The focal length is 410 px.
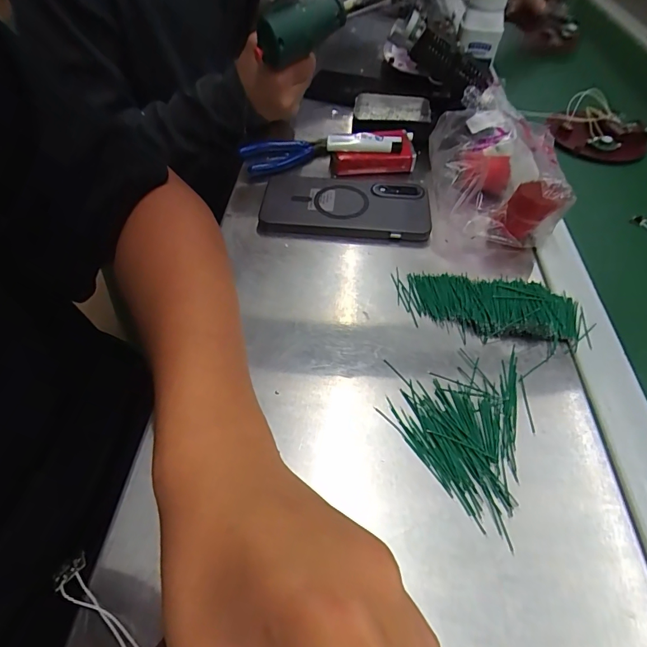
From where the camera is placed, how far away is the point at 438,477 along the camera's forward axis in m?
0.25

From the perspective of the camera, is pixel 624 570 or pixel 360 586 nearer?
pixel 360 586

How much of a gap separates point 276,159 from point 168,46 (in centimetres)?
23.3

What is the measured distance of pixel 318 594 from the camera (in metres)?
0.13

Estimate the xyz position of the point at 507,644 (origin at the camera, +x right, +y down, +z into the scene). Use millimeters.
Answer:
(90, 157, 203)

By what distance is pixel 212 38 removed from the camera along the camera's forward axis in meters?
0.61

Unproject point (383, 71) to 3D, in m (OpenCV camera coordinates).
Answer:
(0.089, -0.379, 0.621)

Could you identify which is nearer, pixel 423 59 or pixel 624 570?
pixel 624 570

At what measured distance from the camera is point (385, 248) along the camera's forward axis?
390 millimetres

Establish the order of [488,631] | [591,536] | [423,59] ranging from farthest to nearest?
[423,59], [591,536], [488,631]

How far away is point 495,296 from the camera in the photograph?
33.6 cm

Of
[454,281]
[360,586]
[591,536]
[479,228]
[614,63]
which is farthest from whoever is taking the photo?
[614,63]

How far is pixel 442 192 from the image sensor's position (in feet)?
1.25

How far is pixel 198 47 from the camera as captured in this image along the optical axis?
59.1 centimetres

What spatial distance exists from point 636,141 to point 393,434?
494 millimetres

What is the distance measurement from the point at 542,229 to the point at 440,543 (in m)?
0.29

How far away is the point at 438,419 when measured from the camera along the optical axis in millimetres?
274

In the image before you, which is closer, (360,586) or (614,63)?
(360,586)

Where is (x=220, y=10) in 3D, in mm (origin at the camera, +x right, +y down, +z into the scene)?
(-148, -449, 594)

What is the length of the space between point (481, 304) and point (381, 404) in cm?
12.0

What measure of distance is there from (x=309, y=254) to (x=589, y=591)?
0.30 meters

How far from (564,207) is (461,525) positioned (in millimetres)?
280

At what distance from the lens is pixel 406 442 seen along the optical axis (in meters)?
0.27
